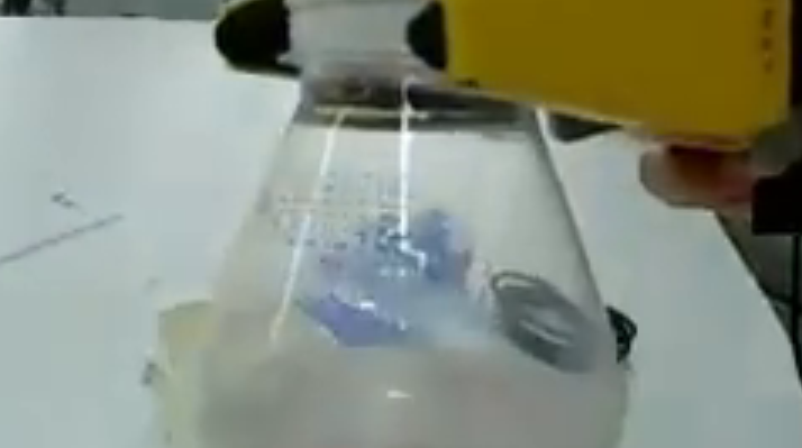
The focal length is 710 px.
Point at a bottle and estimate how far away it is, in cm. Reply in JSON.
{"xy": [409, 389], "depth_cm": 7.1}
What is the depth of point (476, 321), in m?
0.07
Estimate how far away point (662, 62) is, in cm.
6.6
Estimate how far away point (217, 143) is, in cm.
69.7
